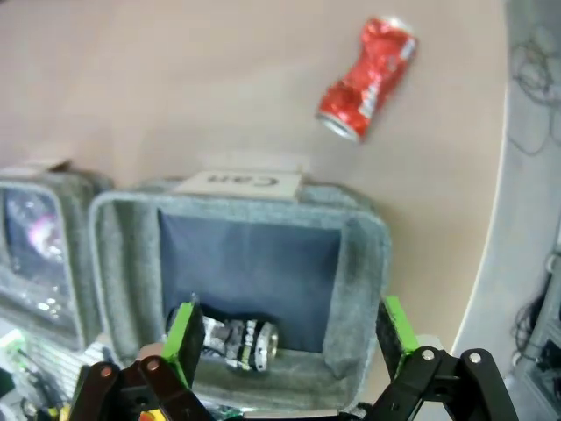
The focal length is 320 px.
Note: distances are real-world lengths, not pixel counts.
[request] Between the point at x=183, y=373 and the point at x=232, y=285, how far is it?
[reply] ~25.9 cm
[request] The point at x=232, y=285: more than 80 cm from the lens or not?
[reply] No
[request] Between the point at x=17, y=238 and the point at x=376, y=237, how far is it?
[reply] ~54.7 cm
